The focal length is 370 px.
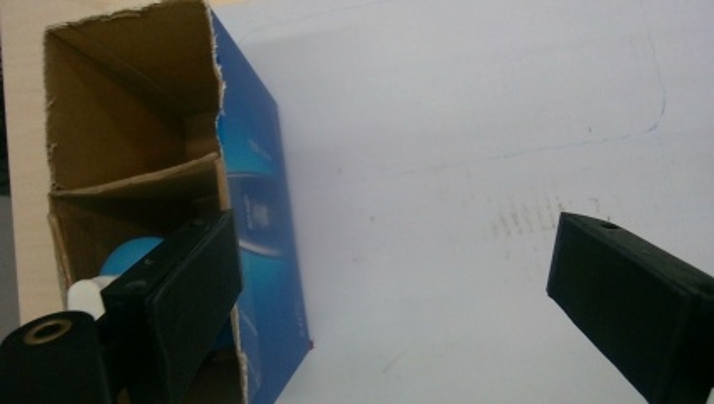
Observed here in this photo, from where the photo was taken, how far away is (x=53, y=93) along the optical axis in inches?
9.06

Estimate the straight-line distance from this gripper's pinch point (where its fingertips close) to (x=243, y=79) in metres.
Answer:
0.213

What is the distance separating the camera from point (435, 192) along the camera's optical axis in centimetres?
37.3

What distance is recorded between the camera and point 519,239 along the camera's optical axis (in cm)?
36.4

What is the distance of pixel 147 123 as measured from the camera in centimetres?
31.6

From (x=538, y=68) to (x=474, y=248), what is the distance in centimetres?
20.0

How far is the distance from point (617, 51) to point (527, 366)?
334mm

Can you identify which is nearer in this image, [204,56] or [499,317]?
[204,56]

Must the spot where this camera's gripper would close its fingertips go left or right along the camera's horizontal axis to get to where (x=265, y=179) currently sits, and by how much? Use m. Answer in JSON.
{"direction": "left", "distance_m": 0.084}

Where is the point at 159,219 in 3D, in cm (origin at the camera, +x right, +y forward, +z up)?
(-16.8, 30.8, -1.5)

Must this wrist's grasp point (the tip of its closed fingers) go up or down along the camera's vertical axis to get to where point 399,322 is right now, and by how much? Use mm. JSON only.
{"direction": "down", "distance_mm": 111}

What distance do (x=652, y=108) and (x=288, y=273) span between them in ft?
1.306

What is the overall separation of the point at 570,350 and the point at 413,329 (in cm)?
15.3

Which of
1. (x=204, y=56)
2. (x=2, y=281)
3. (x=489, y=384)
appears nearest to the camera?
(x=204, y=56)

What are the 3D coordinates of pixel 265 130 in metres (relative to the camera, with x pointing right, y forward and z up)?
(-0.081, 0.322, 0.063)

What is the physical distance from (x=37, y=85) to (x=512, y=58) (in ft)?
1.699

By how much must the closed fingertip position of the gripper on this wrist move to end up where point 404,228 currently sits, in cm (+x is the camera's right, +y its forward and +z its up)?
(3.9, 25.7, -1.8)

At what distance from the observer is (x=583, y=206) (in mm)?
365

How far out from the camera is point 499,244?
36.5 centimetres

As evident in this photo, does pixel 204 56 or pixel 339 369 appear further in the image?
pixel 339 369

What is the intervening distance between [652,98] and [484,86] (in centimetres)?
17.1

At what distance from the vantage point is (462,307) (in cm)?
36.0

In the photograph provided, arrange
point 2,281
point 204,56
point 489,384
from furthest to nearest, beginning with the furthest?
point 2,281
point 489,384
point 204,56

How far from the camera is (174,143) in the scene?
0.351m

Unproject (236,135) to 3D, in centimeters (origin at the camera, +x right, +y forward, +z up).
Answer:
(-8.0, 24.2, 4.4)

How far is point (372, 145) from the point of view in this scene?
0.379 meters

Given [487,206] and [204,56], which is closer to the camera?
[204,56]
